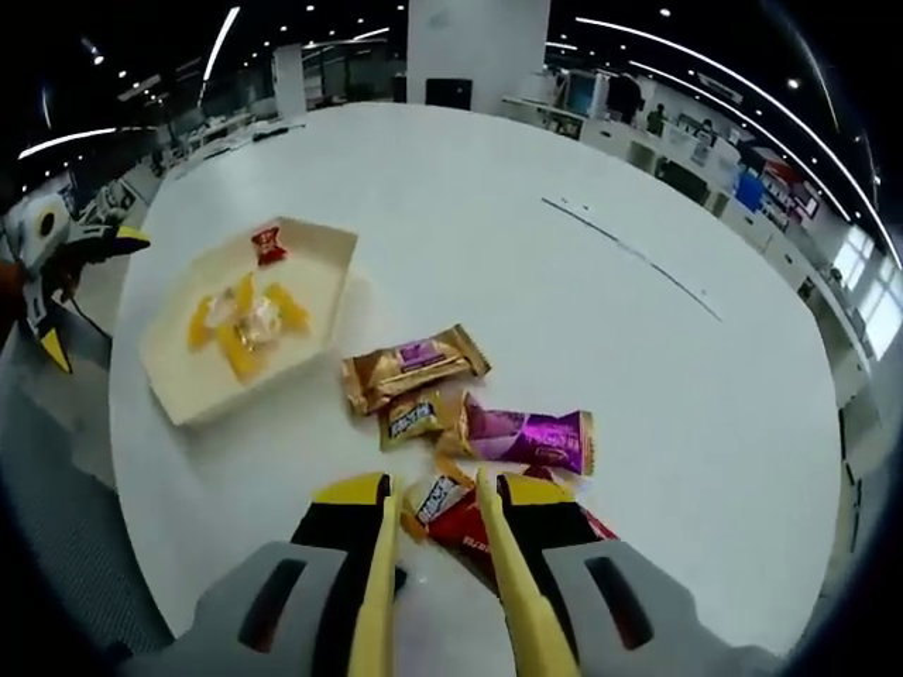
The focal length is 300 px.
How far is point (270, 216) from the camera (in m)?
0.32
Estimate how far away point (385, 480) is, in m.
0.10
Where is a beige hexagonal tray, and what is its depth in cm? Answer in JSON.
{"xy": [195, 387], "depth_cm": 16.0}
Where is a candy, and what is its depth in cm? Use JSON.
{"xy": [384, 374], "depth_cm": 16.2}
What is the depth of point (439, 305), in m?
0.23
